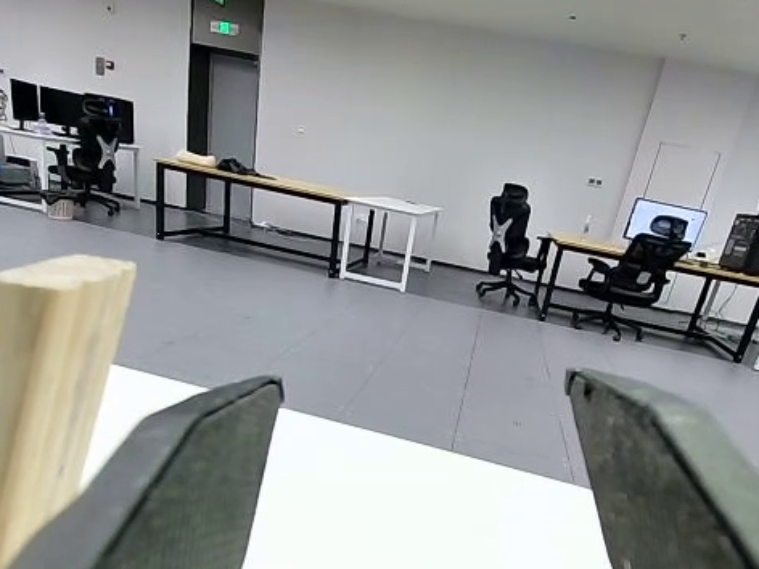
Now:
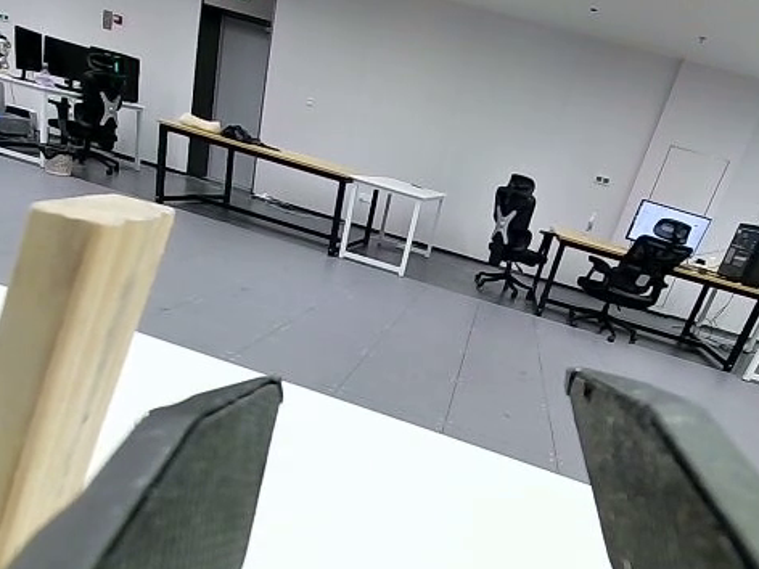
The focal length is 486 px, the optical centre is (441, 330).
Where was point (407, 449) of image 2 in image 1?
[410, 466]
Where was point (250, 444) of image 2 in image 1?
on the gripper
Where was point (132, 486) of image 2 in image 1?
on the gripper
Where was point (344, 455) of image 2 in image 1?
[348, 476]
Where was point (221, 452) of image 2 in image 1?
on the gripper
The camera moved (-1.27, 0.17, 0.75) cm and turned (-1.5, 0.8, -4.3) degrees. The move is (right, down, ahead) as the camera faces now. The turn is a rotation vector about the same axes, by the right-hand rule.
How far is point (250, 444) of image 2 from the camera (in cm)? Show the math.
Match in image 1: it moves with the camera, so can't triangulate
Estimated depth ≈ 8.9 cm
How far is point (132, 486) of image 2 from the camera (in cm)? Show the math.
Match in image 1: it moves with the camera, so can't triangulate
Estimated depth ≈ 5.9 cm
